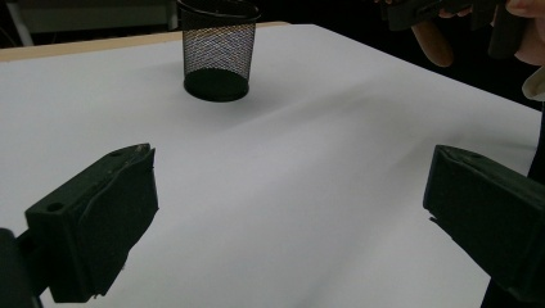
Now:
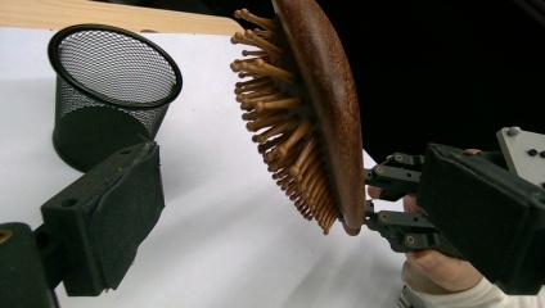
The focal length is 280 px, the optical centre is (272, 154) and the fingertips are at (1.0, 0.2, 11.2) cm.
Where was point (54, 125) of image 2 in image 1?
[184, 78]
